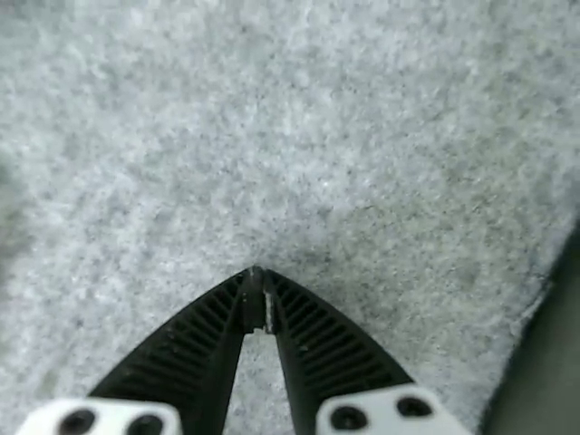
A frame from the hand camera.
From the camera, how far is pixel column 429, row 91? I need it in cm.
11.1cm from the camera.
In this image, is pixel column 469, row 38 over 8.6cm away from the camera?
yep
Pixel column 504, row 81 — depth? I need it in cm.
11.1cm from the camera.
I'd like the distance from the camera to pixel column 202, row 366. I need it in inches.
I'd estimate 3.4in.
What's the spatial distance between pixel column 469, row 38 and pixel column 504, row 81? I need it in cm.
The distance is about 1.5cm.
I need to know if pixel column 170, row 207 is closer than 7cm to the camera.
nope
